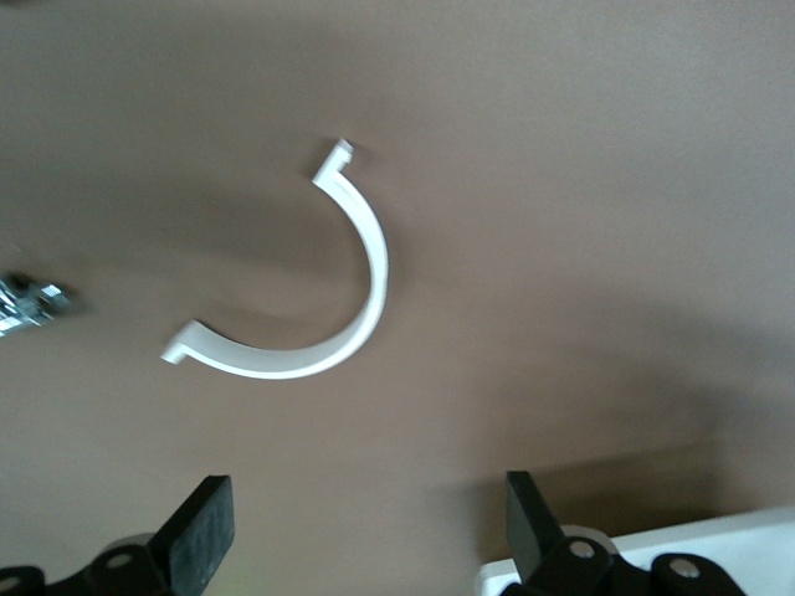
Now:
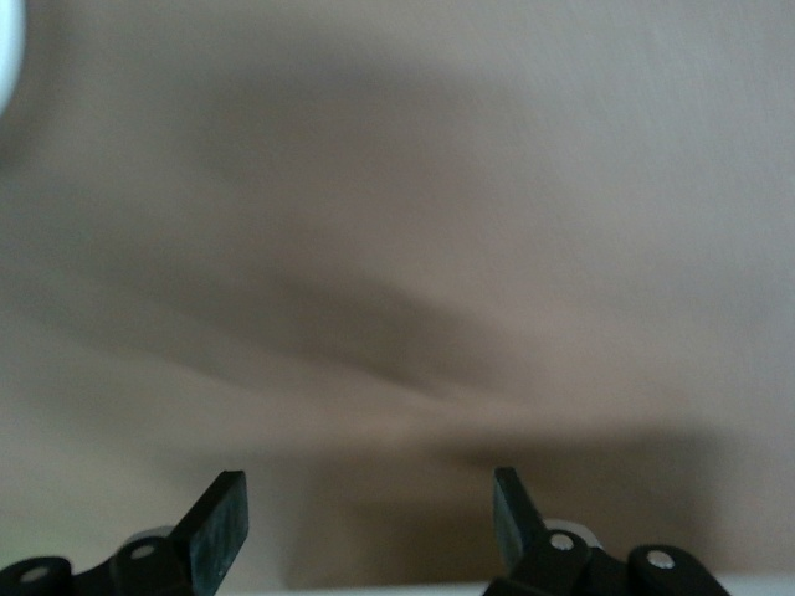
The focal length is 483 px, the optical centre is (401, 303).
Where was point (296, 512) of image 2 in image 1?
[494, 506]
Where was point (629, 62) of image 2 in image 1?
[684, 279]
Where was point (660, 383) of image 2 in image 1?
[704, 410]
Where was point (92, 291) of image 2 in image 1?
[392, 406]
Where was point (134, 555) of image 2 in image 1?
on the gripper
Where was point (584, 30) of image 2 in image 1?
[663, 268]
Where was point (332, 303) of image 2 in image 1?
[530, 395]
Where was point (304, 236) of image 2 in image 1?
[519, 366]
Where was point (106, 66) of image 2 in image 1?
[424, 304]
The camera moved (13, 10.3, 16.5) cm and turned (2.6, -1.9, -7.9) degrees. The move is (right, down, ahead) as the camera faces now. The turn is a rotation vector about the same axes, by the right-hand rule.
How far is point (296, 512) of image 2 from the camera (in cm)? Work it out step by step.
Same point in image 1: (494, 506)
Lens distortion: small
Without the rotation = (494, 506) rotated by (-2.6, 1.9, 7.9) degrees = (482, 546)
Parallax in x = 482 - 296 = 186 px
Pixels from centre = 482 - 401 = 81 px
Depth = (focal length * move right - pixels from centre * move ahead) / parallax = (483 * 13 - 81 * 16.5) / 186 = (6279 - 1336.5) / 186 = 4942.5 / 186 = 26.6 cm
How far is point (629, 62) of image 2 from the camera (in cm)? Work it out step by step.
Same point in image 1: (684, 279)
Lens distortion: small
Without the rotation = (684, 279) rotated by (-2.6, 1.9, 7.9) degrees = (705, 342)
Parallax in y = 342 - 62 = 280 px
Pixels from centre = 342 - 303 = 39 px
Depth = (focal length * move down - pixels from centre * move ahead) / parallax = (483 * 10.3 - 39 * 16.5) / 280 = (4974.9 - 643.5) / 280 = 4331.4 / 280 = 15.5 cm
